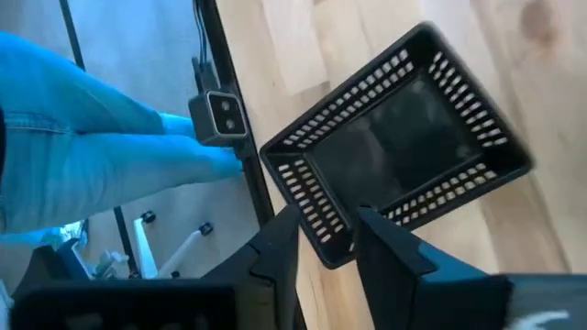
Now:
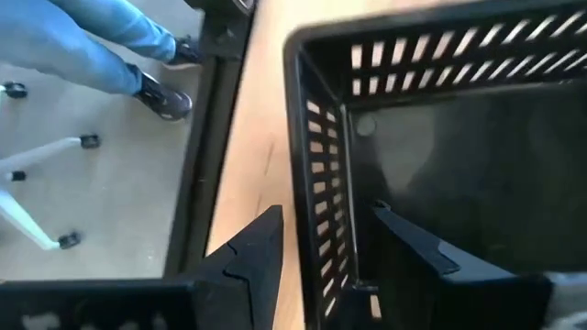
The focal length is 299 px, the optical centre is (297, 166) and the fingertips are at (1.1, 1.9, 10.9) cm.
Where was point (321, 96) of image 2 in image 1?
[286, 160]
